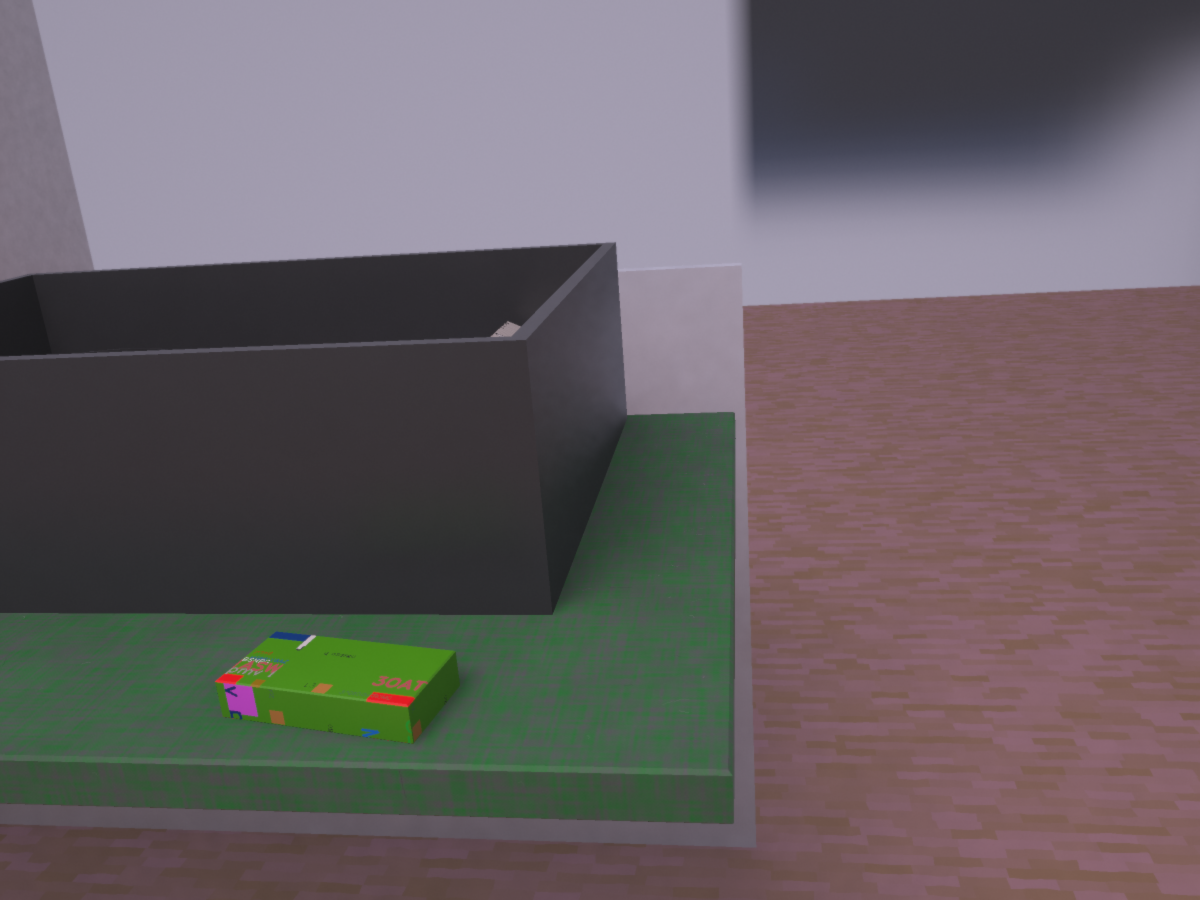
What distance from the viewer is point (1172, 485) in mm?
2564

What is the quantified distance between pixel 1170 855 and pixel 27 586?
142.2 cm

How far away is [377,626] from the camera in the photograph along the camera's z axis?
611mm

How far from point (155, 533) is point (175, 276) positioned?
0.445 meters

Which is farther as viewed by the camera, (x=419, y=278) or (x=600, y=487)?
(x=419, y=278)

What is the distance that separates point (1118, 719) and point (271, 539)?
5.018ft

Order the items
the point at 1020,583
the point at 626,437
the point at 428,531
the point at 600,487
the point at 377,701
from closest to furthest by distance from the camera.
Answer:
the point at 377,701 < the point at 428,531 < the point at 600,487 < the point at 626,437 < the point at 1020,583

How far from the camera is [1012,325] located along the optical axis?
434.3 centimetres

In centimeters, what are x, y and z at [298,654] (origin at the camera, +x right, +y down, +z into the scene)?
(-16.2, 11.0, 54.0)

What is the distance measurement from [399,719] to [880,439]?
274.3cm

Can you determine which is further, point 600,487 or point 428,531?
point 600,487

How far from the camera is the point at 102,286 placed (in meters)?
1.003

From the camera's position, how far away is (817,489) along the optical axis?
2.709 metres

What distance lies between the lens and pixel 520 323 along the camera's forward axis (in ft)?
3.134

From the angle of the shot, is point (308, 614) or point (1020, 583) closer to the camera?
point (308, 614)

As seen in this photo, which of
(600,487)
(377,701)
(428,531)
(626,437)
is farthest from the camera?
(626,437)

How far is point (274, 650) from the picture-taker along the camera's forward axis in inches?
21.48

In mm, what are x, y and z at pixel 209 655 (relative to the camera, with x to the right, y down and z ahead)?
(-229, 121, 592)

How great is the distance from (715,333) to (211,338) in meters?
0.560

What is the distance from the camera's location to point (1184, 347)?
149.91 inches

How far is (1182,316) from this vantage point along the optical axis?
14.040 ft

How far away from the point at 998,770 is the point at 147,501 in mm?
1374

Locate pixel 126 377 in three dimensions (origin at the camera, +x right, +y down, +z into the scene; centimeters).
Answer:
(-28.0, -4.3, 59.6)
